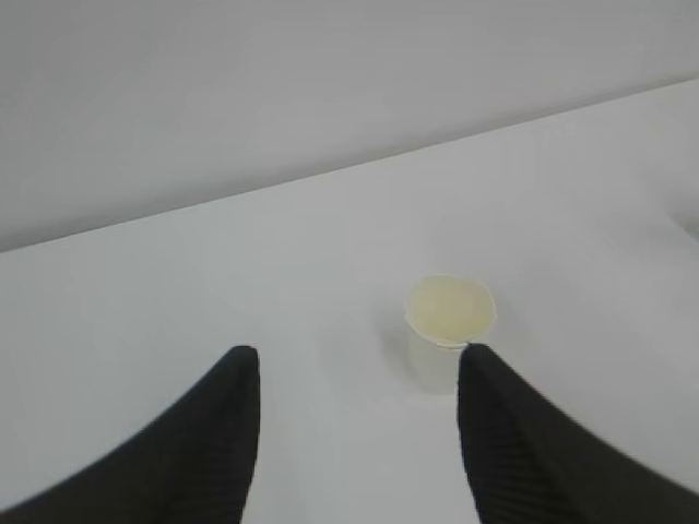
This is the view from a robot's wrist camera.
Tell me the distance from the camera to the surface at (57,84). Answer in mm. 522 mm
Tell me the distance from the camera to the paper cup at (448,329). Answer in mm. 457 mm
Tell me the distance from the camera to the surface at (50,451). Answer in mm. 445 mm
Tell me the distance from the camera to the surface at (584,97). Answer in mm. 745 mm
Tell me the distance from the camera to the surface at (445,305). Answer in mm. 455 mm
